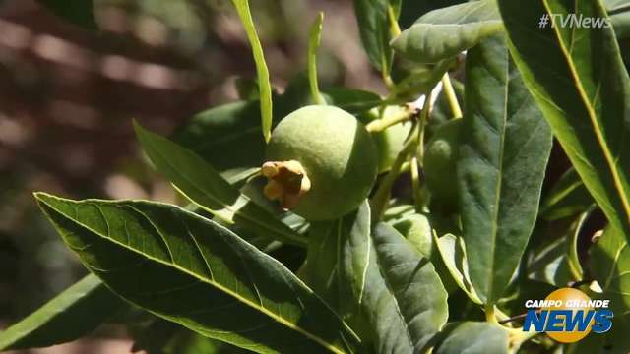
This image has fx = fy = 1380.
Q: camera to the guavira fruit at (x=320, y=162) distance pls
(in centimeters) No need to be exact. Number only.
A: 26
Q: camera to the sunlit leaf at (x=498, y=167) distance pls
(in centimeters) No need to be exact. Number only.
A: 26
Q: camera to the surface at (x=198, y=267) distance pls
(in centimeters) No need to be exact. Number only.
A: 24
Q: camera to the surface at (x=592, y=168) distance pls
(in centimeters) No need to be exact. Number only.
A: 23
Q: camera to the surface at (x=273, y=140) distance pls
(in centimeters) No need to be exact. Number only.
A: 26
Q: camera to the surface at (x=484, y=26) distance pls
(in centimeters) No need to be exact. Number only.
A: 24
